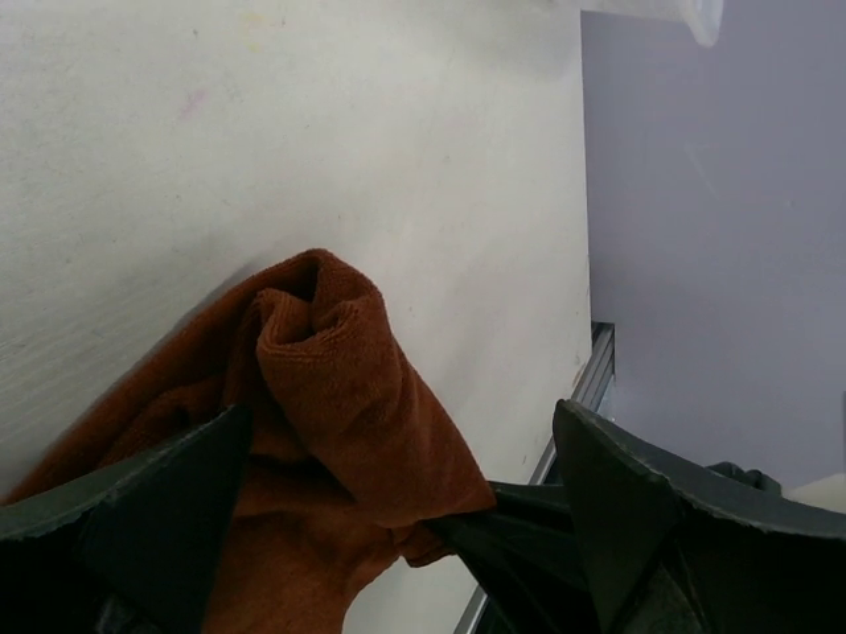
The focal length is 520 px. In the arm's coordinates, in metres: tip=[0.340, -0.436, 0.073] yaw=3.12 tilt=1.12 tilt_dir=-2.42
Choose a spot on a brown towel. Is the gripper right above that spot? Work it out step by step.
Brown towel: pixel (368, 458)
Going straight down, the gripper lands at: (368, 398)
Error right in the picture ≈ 0.004 m
Error up in the picture ≈ -0.023 m
Picture right, in the arm's axes = (cos(yaw), sin(yaw)) = (cos(3.12), sin(3.12)) = (-1.000, 0.022)
Picture up, in the arm's axes = (-sin(yaw), cos(yaw)) = (-0.022, -1.000)
Move = error right * picture right + error up * picture up = 0.004 * (-1.000, 0.022) + (-0.023) * (-0.022, -1.000) = (-0.003, 0.023) m
Goal = tip + move = (0.340, -0.436) + (-0.003, 0.023) = (0.337, -0.413) m
Distance to move = sqrt((-0.003)^2 + 0.023^2) = 0.023 m
Lined up (within 0.02 m)? 0.023 >= 0.02, so no
